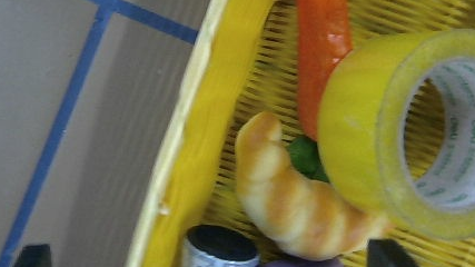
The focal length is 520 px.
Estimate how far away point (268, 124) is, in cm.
33.0
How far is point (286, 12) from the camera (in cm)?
33.8
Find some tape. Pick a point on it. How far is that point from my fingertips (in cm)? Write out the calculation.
Where the fingertips would meet: at (206, 253), depth ~ 16.0 cm
Tape: at (471, 184), depth ~ 29.4 cm
Ahead = object depth - fingertip depth = 29.4 - 16.0 = 13.4 cm
Right of the fingertips ~ 16.1 cm
Down from the fingertips ~ 0.9 cm
Total distance = sqrt(ahead**2 + right**2 + down**2) = sqrt(13.4**2 + 16.1**2 + 0.9**2) = 21.0 cm
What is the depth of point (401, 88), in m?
0.26
